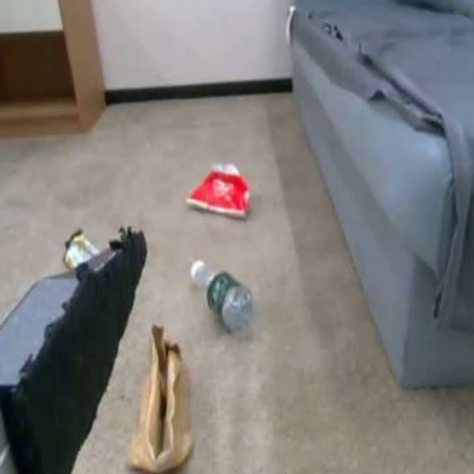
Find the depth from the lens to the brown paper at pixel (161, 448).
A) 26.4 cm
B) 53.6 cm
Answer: B
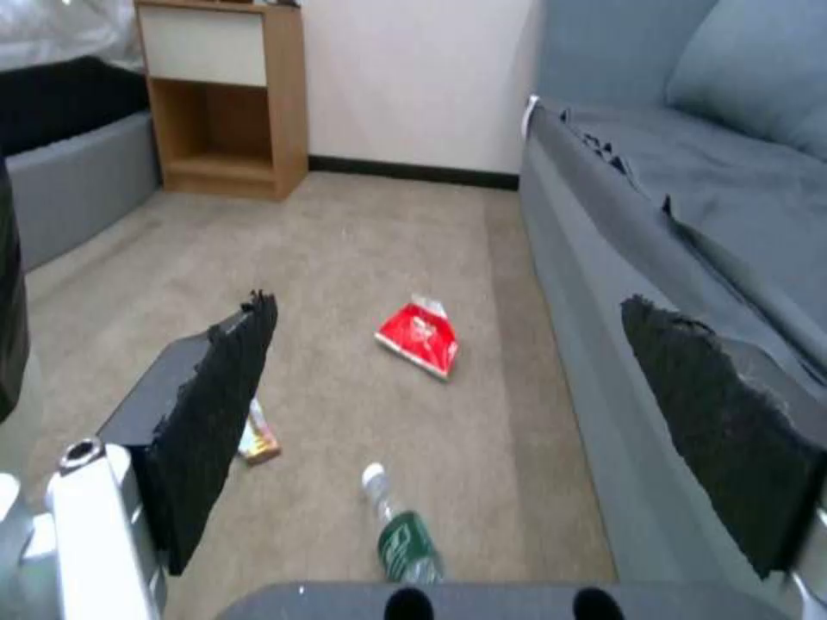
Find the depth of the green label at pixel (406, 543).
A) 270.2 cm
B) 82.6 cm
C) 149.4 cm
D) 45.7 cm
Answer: D
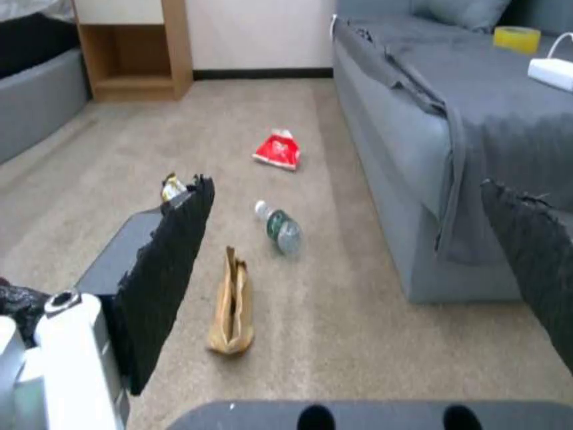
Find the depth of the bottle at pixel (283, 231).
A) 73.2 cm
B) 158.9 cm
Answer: A
